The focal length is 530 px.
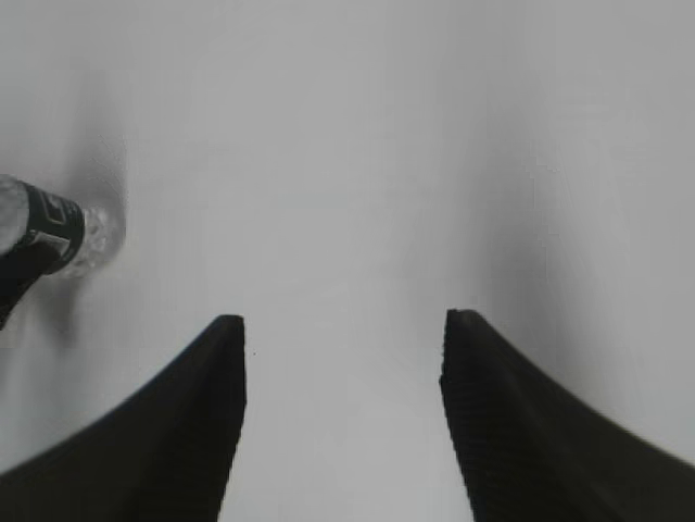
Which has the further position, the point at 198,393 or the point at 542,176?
the point at 542,176

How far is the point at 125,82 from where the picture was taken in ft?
1.618

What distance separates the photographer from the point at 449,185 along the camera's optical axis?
0.409 m

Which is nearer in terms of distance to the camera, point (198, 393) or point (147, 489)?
point (147, 489)

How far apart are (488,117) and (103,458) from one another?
1.291 feet

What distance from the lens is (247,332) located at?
416 mm

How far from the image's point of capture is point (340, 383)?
1.287 ft

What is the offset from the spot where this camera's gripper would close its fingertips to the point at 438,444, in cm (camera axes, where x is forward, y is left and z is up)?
(24.8, -6.2, -11.5)

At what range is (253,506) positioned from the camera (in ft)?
1.266

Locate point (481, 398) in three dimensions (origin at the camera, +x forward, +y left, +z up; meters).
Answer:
(0.094, -0.023, -0.028)

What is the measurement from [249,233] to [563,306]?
0.244 meters

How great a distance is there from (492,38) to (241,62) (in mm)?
214

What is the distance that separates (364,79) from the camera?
44.4cm

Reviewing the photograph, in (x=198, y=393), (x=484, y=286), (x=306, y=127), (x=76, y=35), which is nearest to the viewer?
(x=198, y=393)

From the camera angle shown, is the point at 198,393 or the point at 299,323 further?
the point at 299,323

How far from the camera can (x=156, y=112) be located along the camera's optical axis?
0.479 meters

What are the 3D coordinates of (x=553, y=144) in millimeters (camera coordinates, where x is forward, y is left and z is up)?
(400, -152, 72)

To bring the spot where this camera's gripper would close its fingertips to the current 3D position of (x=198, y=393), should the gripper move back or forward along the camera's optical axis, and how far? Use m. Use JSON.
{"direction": "back", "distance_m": 0.034}

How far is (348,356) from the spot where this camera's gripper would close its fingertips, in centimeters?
28.1

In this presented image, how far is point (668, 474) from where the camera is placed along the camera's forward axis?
2.48 inches

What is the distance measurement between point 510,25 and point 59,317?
0.442 meters

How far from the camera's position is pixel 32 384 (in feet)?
1.453

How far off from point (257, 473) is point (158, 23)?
0.403 metres

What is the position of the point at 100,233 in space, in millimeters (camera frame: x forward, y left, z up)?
(454, 211, 7)

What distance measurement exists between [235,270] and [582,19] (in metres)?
0.337

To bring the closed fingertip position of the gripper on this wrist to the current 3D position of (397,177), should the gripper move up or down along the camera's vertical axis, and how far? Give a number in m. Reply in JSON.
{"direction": "up", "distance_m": 0.075}

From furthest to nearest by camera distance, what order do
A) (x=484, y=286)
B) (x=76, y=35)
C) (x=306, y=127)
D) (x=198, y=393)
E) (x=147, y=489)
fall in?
(x=76, y=35), (x=306, y=127), (x=484, y=286), (x=198, y=393), (x=147, y=489)
